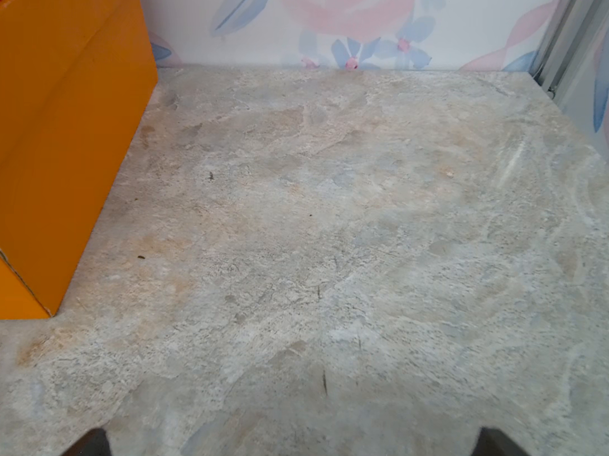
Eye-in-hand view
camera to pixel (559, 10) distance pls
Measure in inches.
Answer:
Roughly 15.1 inches.
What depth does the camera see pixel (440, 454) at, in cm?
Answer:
The depth is 16.0 centimeters.
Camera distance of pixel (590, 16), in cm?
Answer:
Close to 36.2 centimeters.
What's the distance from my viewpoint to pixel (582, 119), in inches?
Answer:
It's about 14.9 inches away.
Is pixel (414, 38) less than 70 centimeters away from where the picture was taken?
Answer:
yes
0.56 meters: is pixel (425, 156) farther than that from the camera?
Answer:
no
